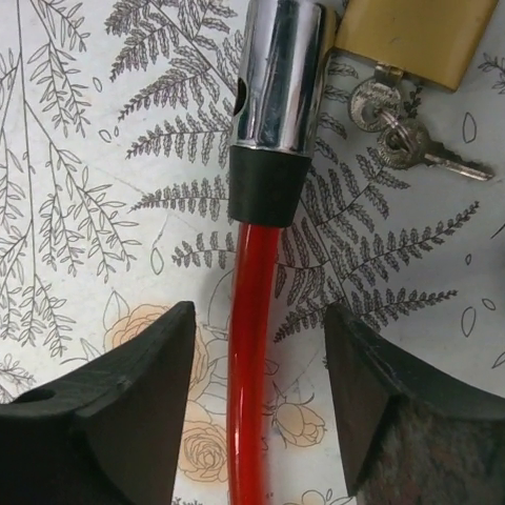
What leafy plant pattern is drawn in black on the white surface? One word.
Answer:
Ferns
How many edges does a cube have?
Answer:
Twelve edges.
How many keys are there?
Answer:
There are two keys.
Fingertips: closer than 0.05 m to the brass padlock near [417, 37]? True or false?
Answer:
false
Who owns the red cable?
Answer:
Can't tell from the photo.
